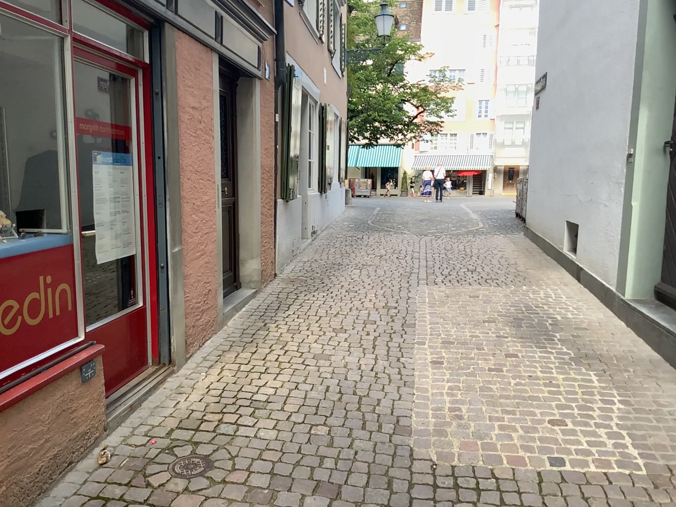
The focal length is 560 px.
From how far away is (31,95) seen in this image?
345 cm

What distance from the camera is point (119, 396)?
3111mm

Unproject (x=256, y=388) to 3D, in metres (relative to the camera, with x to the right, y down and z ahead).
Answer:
(-0.46, 0.81, 3.37)

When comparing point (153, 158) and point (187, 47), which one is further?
point (187, 47)

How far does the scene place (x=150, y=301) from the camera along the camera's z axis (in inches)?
137

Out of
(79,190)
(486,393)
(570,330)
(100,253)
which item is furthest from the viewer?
(570,330)

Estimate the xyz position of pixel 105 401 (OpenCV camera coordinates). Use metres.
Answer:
(-1.14, 0.74, 2.81)

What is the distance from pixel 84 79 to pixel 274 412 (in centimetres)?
232

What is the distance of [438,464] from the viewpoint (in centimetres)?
261

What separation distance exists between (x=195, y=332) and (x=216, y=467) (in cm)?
151

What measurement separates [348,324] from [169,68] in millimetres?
2361

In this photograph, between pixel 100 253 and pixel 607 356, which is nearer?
pixel 100 253

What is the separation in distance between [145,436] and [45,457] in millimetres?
540

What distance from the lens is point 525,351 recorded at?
13.1 ft

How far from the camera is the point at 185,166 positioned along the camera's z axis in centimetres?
368

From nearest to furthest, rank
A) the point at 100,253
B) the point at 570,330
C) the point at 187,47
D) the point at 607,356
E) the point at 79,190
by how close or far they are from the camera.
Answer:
1. the point at 79,190
2. the point at 100,253
3. the point at 187,47
4. the point at 607,356
5. the point at 570,330

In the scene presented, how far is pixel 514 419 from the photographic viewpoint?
300 centimetres

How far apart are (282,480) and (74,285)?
134cm

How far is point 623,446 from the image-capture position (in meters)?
2.71

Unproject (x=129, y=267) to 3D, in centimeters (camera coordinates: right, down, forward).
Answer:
(-126, 8, 349)

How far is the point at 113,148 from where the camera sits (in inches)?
121

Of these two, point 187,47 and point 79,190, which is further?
point 187,47

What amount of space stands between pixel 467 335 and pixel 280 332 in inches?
57.2
